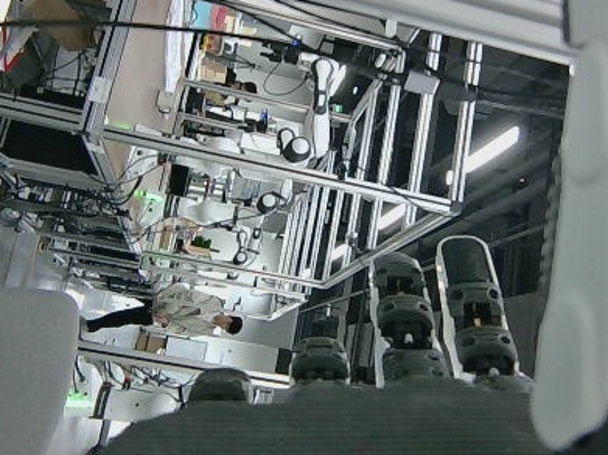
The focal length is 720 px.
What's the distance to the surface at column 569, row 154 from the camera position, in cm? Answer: 7.8 cm
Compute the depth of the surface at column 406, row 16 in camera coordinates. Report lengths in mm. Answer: 510 mm
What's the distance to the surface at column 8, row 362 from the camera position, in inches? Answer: 70.4 in
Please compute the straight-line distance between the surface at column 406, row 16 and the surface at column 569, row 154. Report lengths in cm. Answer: 45.8 cm
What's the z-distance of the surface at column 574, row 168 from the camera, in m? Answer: 0.077 m
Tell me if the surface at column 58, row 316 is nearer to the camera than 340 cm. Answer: yep
